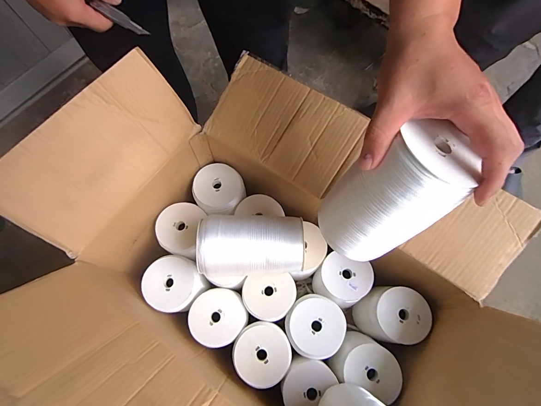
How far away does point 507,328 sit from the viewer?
13.08 inches

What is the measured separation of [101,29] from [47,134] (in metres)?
0.168

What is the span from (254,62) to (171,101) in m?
0.136

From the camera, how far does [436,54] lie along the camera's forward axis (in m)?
0.219

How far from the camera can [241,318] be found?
48.6 centimetres

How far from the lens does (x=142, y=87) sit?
38.6 cm

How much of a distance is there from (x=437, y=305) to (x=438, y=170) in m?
0.303

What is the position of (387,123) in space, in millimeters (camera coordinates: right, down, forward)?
(92, -62, 233)

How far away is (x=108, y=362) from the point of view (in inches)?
12.11

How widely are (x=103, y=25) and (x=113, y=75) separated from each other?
0.331ft

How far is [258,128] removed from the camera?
440mm

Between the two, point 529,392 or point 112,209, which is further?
point 112,209

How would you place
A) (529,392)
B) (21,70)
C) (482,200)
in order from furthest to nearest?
1. (21,70)
2. (529,392)
3. (482,200)

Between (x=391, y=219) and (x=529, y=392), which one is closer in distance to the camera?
(x=391, y=219)

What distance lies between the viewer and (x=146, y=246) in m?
0.532

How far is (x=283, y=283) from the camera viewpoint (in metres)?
0.481

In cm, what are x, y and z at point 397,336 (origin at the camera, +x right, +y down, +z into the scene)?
(18.8, 19.7, 43.8)

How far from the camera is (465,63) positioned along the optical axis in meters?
0.219

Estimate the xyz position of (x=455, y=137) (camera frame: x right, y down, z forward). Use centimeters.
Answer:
(16.0, -5.7, 25.6)

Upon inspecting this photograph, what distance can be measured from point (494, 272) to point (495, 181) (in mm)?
214

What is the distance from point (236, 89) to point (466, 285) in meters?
0.414

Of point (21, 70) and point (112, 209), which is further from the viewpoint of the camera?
point (21, 70)

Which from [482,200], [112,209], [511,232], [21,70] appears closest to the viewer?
[482,200]
